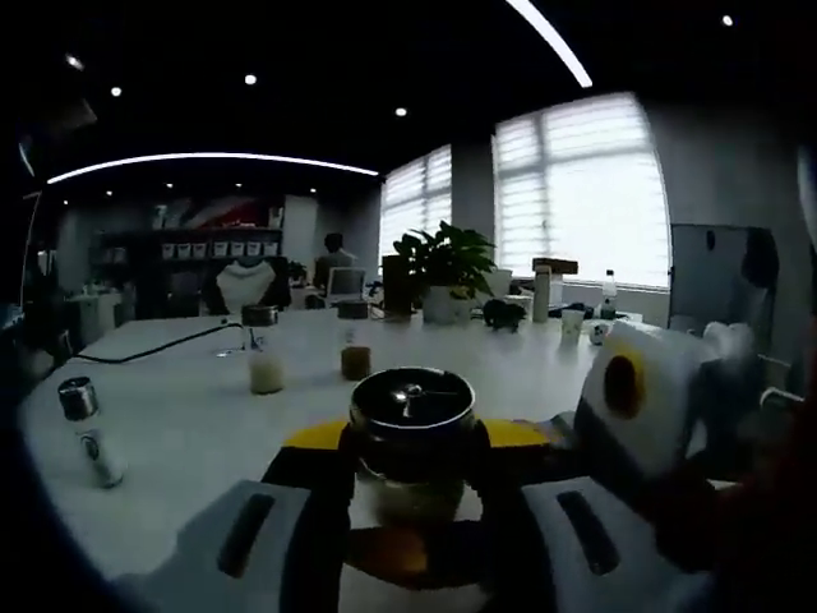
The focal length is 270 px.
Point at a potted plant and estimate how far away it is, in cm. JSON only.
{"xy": [449, 262], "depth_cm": 92.0}
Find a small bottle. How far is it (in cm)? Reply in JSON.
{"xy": [608, 287], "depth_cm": 82.4}
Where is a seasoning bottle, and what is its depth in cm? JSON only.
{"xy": [259, 319], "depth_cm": 30.8}
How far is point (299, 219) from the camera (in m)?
4.689
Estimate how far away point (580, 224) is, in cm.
189.7
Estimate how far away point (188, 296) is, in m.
2.975
